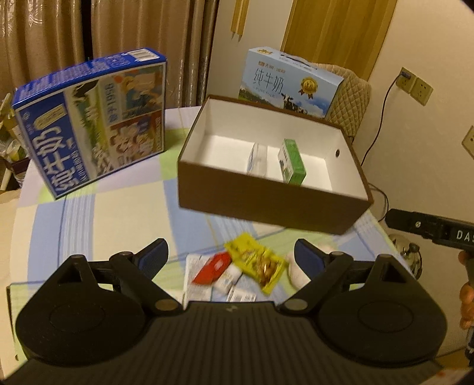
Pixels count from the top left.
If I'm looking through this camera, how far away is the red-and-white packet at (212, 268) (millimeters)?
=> 302 mm.
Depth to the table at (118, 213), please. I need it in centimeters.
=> 37 cm.
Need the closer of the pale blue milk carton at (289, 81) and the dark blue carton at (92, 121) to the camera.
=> The dark blue carton.
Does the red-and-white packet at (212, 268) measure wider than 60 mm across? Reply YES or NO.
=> NO.
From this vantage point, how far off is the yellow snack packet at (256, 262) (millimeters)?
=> 339 mm.
